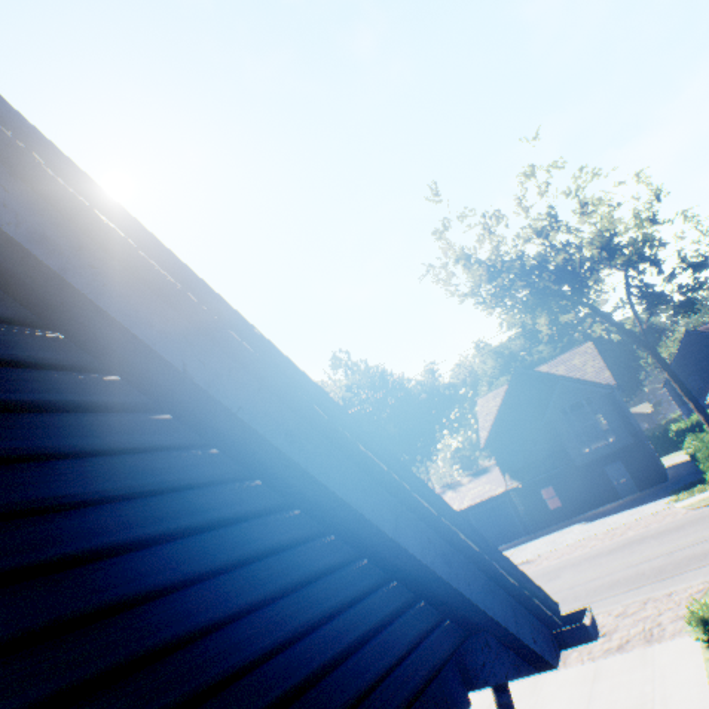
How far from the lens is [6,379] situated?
154 cm

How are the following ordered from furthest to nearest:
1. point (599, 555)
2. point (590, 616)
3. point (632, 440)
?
1. point (632, 440)
2. point (599, 555)
3. point (590, 616)

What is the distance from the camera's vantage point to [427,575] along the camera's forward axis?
223 cm

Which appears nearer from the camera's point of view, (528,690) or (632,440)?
(528,690)

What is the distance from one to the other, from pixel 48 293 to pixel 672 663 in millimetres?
12353

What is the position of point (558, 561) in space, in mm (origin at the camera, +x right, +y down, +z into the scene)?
(9587, 9554, 22897)

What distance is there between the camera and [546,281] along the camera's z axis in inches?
1111

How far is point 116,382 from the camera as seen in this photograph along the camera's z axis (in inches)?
73.0

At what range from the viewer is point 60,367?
1702 millimetres

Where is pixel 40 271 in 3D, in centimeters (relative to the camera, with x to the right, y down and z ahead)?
(-89, -24, 137)

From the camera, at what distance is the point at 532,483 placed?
36463mm

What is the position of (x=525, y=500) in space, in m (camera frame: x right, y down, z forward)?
(13.02, 10.85, 36.67)

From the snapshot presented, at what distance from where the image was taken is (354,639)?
220 centimetres

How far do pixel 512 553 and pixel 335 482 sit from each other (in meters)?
33.4

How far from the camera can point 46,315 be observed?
5.62ft

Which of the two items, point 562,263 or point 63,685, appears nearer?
point 63,685

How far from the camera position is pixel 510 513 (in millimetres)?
37221

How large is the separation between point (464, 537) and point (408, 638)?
59 centimetres

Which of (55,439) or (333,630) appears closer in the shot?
(55,439)

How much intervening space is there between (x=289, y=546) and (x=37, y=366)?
1.22 meters

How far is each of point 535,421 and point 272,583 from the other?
3778 cm

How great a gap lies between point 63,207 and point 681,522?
24190mm

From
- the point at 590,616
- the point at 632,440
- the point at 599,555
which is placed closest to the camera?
the point at 590,616
